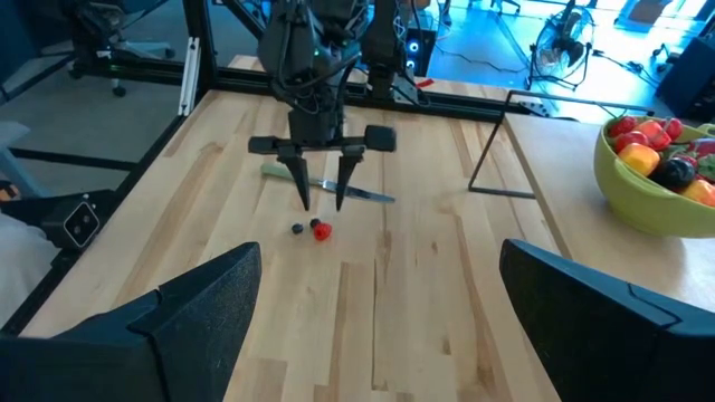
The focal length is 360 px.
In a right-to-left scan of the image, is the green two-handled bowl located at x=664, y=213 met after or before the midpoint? before
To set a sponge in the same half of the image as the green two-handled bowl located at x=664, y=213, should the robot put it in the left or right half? right
